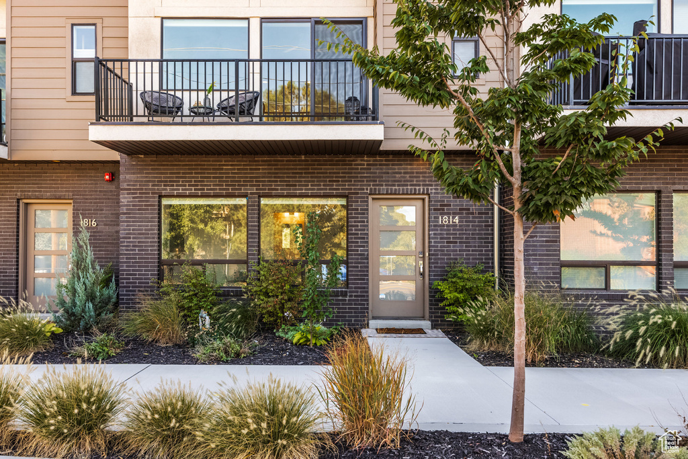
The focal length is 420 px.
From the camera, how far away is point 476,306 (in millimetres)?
6539

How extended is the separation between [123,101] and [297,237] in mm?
4264

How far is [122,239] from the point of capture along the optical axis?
24.6 feet

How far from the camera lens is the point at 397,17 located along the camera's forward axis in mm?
3326

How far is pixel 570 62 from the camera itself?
9.89ft

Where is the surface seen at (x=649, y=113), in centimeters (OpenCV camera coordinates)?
(447, -170, 607)

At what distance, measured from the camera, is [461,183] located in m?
3.18

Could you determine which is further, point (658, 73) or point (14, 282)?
point (14, 282)

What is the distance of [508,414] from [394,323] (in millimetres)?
3774

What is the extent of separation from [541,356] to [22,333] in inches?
276

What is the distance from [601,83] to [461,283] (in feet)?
13.1

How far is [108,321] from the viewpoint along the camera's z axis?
277 inches

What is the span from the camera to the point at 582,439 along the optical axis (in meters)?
2.79

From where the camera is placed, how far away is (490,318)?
19.6 ft

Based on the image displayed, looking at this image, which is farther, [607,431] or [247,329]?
[247,329]

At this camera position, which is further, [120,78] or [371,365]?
[120,78]

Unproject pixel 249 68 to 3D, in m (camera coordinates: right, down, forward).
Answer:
(-1.71, -2.91, 7.53)

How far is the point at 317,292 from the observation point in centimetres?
638

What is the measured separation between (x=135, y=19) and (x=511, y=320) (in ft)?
26.3

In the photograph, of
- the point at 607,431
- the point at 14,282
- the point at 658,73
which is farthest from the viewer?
the point at 14,282

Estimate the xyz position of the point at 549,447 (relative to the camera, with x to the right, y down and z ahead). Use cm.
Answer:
(148, 156, 297)

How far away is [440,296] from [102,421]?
18.0ft

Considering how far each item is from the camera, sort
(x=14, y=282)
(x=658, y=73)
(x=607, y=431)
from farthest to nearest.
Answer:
(x=14, y=282) > (x=658, y=73) > (x=607, y=431)
